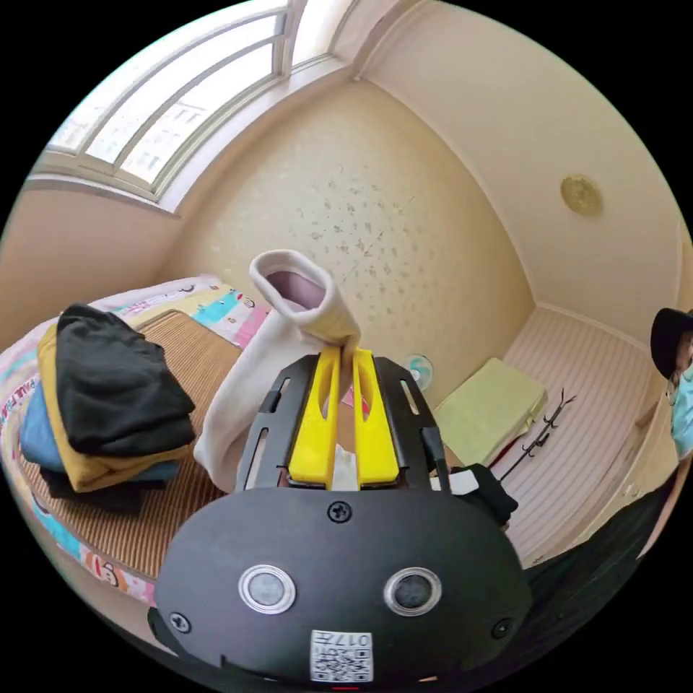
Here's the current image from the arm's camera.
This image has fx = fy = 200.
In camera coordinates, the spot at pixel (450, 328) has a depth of two hundred eleven centimetres.
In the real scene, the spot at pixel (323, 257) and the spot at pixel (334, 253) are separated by ten centimetres, point to point.
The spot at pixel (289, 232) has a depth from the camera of one hundred forty-seven centimetres.
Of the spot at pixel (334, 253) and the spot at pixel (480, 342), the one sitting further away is the spot at pixel (480, 342).
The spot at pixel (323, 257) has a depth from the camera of one hundred fifty-nine centimetres.
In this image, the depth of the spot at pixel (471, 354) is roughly two hundred thirty-three centimetres.
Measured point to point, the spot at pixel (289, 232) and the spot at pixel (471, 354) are two hundred forty-three centimetres apart.
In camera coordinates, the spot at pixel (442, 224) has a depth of one hundred seventy centimetres.
